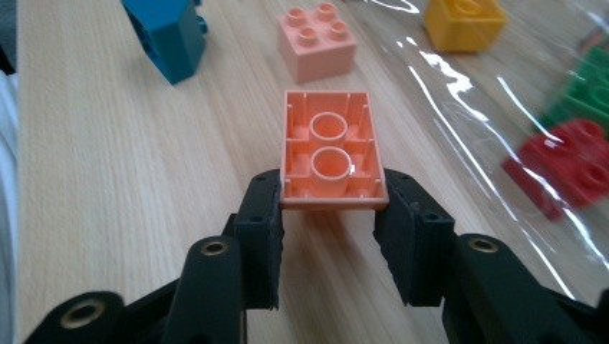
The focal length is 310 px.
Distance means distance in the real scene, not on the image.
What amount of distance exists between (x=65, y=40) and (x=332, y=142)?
7.00 inches

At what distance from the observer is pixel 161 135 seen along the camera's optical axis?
14.3 cm

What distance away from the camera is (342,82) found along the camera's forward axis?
0.16 m

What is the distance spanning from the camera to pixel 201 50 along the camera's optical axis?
0.552 ft

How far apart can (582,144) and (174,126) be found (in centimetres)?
17.2

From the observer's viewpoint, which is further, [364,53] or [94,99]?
[364,53]

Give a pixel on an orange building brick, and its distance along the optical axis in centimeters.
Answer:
(331,151), 8.1 centimeters

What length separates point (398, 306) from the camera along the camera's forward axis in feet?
0.36

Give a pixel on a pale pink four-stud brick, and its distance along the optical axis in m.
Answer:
[316, 40], 0.149 m

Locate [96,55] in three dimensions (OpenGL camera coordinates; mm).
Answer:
(-111, 63, -167)

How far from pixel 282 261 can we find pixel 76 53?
0.519ft

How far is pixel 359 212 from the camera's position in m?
0.13

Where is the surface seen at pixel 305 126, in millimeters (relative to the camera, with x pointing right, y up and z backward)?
(0, 14, -95)

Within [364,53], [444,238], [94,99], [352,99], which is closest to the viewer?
[444,238]

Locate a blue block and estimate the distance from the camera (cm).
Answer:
(168,35), 13.6 cm

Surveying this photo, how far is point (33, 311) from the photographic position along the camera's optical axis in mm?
105

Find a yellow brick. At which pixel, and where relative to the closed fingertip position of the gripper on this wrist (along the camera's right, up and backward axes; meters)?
(464, 23), offset (0.074, 0.084, -0.048)

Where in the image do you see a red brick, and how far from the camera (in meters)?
[568, 168], 0.120 meters

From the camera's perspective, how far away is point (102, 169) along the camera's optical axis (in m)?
0.13

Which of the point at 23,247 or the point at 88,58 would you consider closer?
the point at 23,247

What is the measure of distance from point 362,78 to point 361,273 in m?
0.10

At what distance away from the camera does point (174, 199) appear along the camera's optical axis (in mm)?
127
